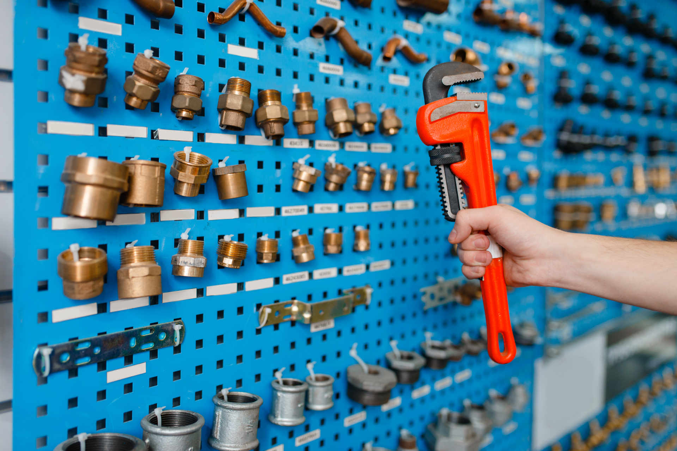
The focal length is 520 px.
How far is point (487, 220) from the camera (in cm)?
60.1
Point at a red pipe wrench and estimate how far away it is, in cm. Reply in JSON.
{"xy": [467, 177], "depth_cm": 59.9}
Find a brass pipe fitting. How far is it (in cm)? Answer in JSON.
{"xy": [93, 187], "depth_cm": 46.4}
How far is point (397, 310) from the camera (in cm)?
77.8
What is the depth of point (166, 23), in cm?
54.4
